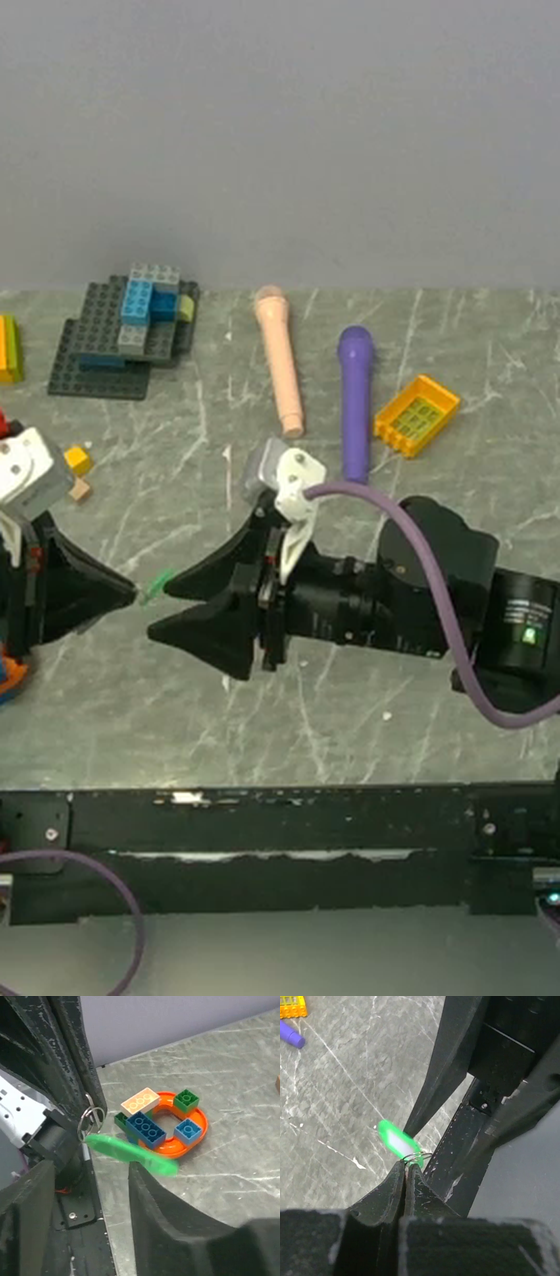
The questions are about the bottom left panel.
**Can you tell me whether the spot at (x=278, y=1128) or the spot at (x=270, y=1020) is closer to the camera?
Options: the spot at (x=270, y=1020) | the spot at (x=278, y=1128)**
the spot at (x=278, y=1128)

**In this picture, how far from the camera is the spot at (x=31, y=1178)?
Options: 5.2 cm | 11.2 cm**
11.2 cm

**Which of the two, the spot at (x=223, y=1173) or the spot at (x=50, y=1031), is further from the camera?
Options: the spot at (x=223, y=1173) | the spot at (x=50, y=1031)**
the spot at (x=223, y=1173)

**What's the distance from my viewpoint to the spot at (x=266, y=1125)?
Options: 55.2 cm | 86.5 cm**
55.2 cm

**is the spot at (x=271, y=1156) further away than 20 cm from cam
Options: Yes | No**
Yes

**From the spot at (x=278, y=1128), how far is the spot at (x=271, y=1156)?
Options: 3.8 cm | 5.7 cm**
5.7 cm

